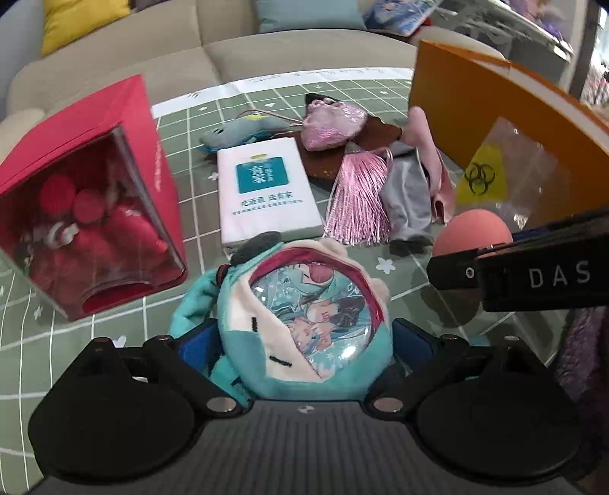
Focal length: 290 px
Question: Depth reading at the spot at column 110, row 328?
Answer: 15.2 centimetres

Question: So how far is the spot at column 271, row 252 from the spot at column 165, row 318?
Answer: 8.4 centimetres

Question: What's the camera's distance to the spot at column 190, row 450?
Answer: 4.1 centimetres

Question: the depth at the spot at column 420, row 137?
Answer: 20.3 centimetres

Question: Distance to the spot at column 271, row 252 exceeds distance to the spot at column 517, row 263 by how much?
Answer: 6.9 centimetres

